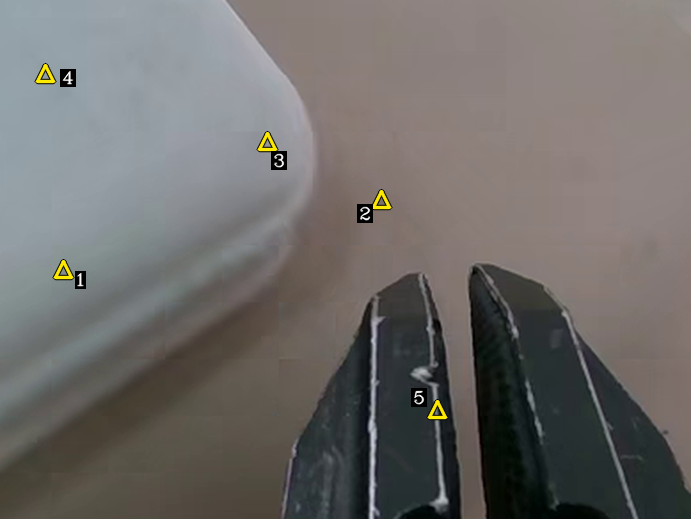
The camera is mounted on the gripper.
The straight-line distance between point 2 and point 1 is 2.1in.
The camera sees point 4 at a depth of 3.9in.
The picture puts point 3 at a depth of 4.1in.
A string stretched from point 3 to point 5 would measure 2.1in.
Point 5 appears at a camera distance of 2.7in.
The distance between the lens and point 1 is 3.5in.
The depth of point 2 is 4.7in.
